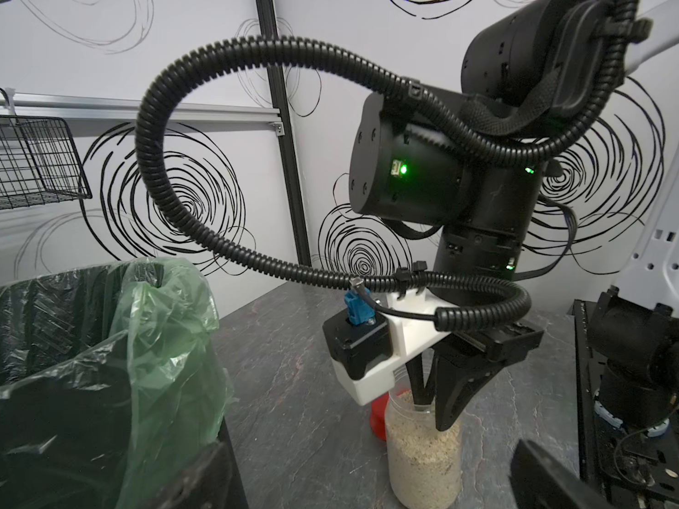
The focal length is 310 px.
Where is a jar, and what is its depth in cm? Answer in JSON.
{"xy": [422, 449], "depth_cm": 27.4}
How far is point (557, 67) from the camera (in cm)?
16.5
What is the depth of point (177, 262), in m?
0.248
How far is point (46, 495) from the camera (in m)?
0.128
